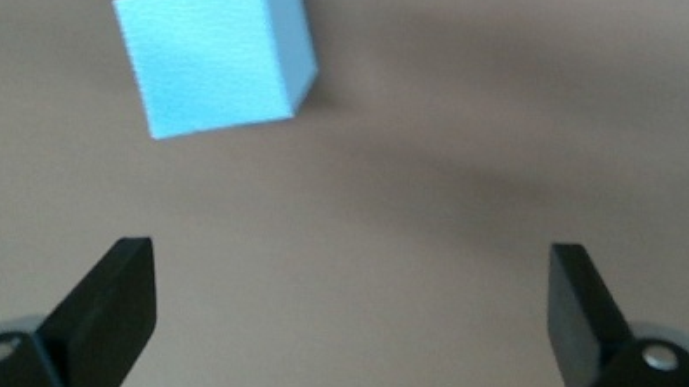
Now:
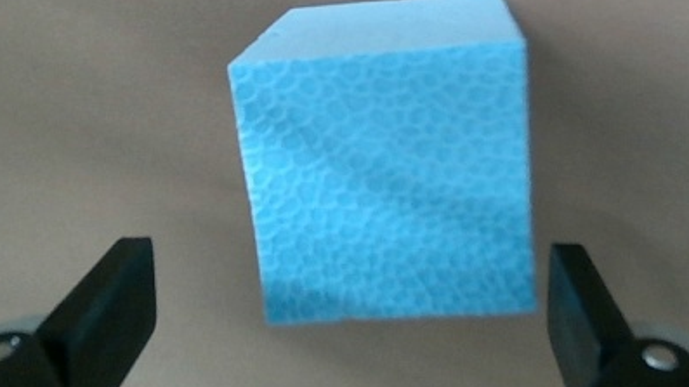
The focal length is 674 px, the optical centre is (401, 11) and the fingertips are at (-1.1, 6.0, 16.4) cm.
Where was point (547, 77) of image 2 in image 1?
[329, 2]
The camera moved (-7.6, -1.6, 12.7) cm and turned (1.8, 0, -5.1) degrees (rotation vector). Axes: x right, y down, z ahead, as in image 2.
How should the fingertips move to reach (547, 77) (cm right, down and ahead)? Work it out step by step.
In image 1: (329, 2)
Lens distortion: small
Corrected for the turn = (329, 2) rotated by (-1.8, 0, 5.1) degrees = (329, 17)
Disparity in x = 329 − 547 = -218 px
Pixels from centre = 329 − 401 = -72 px
Depth = (focal length × move right − pixels from centre × move ahead) / disparity = (674 × (-7.6) − (-72) × 12.7) / (-218) = (-5122.4 − (-914.4)) / (-218) = -4208 / (-218) = 19.3 cm
Right of the camera = (x − centre x) × depth / focal length = (547 − 401) × 19.3 / 674 = 4.2 cm
Down from the camera = (y − centre y) × depth / focal length = (77 − 11) × 19.3 / 674 = 1.9 cm
Offset = (right, down, depth) − fingertips = (4.2, 1.9, 19.3) − (-1.1, 6.0, 16.4) = (5.3, -4.1, 2.9) cm
If I closed now, would that point be between the fingertips? no
